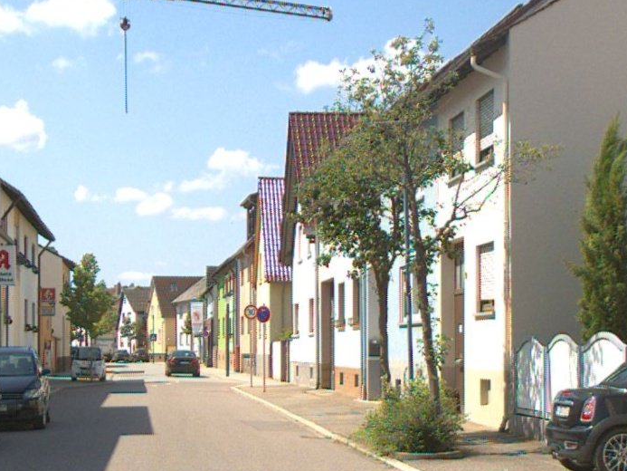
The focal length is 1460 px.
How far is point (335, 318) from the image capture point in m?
47.9

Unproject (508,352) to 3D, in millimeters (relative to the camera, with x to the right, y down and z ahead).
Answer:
(3425, 1983, 26051)

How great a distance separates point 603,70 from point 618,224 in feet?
12.3

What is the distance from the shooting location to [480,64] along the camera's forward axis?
28472 millimetres

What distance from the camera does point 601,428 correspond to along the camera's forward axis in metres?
16.9

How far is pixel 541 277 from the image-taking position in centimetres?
2607

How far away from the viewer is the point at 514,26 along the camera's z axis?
26.3 m

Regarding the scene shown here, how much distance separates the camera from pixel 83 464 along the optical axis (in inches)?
756

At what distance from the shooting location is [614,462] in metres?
17.0

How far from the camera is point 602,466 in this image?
16989 mm

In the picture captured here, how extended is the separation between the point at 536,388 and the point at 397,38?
251 inches

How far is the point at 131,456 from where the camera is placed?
67.4ft

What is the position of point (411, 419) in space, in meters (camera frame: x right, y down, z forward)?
(1.41, 2.54, 21.16)

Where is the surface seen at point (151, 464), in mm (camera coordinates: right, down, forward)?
(-2146, 2883, 19162)
